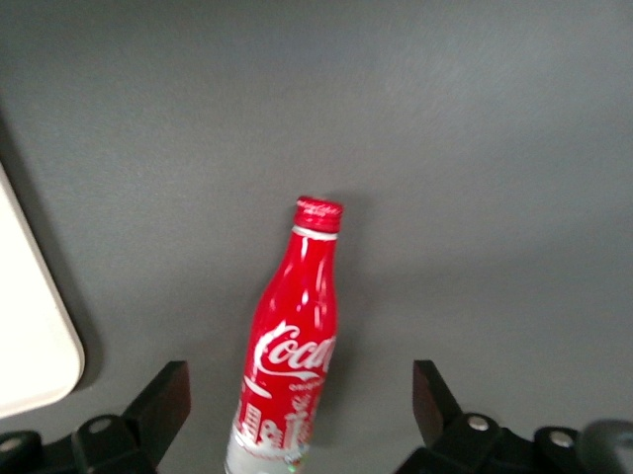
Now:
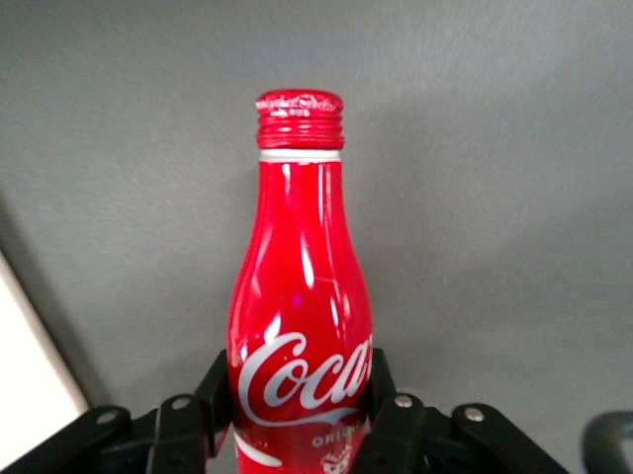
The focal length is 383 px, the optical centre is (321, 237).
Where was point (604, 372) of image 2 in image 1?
[490, 358]
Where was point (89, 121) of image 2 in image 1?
[106, 127]
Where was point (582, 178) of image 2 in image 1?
[481, 206]
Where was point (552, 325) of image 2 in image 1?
[452, 318]
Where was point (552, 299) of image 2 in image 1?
[453, 298]
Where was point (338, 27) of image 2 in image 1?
[305, 75]
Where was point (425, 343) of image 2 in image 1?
[354, 323]
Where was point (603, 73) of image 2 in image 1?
[500, 130]
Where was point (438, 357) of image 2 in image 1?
[363, 336]
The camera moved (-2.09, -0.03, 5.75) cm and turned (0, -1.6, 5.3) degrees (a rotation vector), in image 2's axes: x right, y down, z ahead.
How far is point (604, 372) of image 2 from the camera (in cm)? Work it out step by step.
In image 1: (490, 358)
Lens distortion: small
With the camera's turn undone = (490, 358) rotated by (0, 1.6, -5.3) degrees = (514, 343)
Parallax in x = 514 - 604 = -90 px
Pixels from centre = 514 - 321 = 193 px
Depth = (focal length × move right - pixels from centre × move ahead) / parallax = (383 × (-2.09) - 193 × 5.75) / (-90) = (-800.47 - 1109.75) / (-90) = -1910.22 / (-90) = 21.2 cm
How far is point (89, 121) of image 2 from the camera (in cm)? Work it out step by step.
In image 1: (106, 127)
Lens distortion: small
With the camera's turn undone = (106, 127) rotated by (0, 1.6, -5.3) degrees = (111, 148)
Parallax in y = 148 - 121 = 27 px
Pixels from centre = 148 - 237 = -89 px
Depth = (focal length × move down - pixels from centre × move ahead) / parallax = (383 × (-0.03) - (-89) × 5.75) / 27 = (-11.49 - (-511.75)) / 27 = 500.26 / 27 = 18.5 cm
